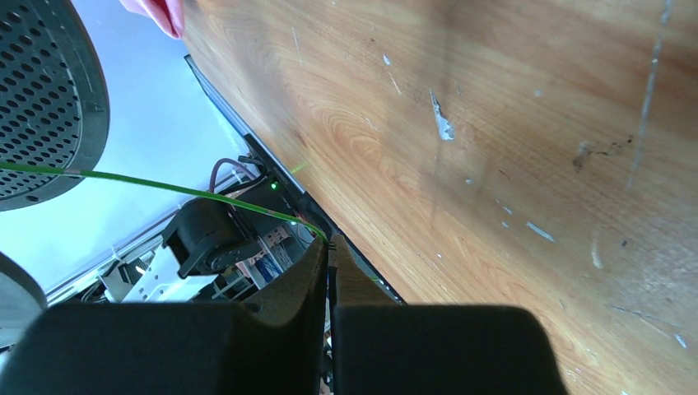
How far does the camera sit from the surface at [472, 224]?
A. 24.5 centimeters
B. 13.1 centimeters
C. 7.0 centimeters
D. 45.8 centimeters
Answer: B
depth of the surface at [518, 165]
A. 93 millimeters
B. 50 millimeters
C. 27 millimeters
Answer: A
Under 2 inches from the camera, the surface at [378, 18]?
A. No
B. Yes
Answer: A
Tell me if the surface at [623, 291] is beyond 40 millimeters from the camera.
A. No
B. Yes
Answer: B
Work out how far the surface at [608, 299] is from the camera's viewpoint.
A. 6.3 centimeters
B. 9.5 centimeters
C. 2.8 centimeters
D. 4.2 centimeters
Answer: B
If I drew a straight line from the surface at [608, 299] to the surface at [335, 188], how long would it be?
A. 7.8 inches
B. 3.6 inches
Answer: A
